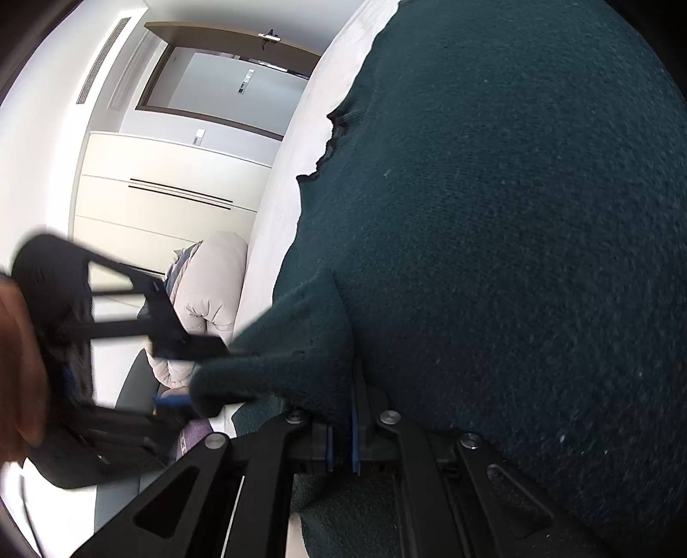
The photo places the spot at (216, 189) at a depth of 196.2cm.
The estimated distance from the spot at (219, 386) to the spot at (404, 342) is 8.1cm.
Looking through the camera, the spot at (219, 386) is about 9.8cm away.
From the camera, the spot at (131, 390) is more distant than the spot at (369, 209) by 102.1cm.
The spot at (274, 110) has a depth from the camera of 249.2cm.
